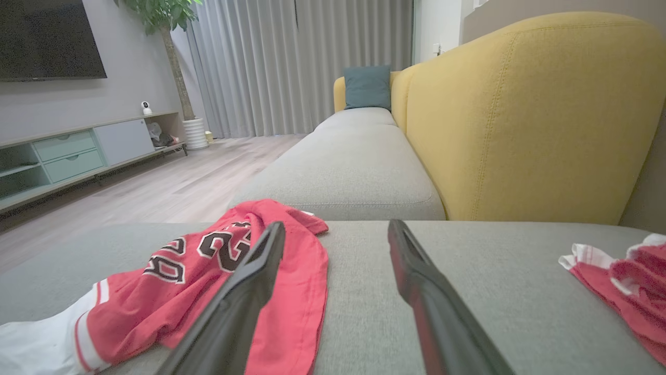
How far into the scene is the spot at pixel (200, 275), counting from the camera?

roughly 28.7cm

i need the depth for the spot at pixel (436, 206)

roughly 60.1cm

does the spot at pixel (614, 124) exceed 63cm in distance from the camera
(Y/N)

N

